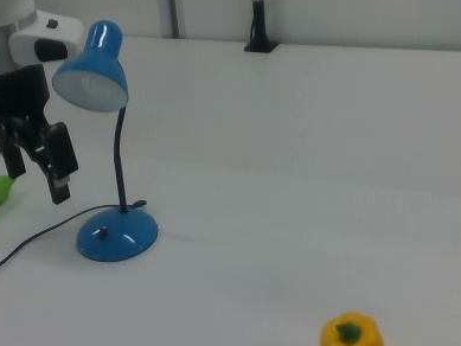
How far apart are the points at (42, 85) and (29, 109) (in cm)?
3.0
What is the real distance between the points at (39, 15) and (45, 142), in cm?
13.2
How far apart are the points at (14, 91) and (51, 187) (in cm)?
12.0
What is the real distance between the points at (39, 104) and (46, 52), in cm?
6.8
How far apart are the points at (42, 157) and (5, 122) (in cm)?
6.1
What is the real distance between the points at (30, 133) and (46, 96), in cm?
4.4
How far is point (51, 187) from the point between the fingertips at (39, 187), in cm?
5.6
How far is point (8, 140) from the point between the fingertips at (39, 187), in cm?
6.7
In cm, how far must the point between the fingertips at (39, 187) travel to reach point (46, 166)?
7.4
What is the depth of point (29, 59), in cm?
73.3
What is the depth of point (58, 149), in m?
0.773
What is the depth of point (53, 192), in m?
0.817
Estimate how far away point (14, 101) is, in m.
0.758
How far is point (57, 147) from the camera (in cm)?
77.7
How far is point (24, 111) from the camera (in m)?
0.768
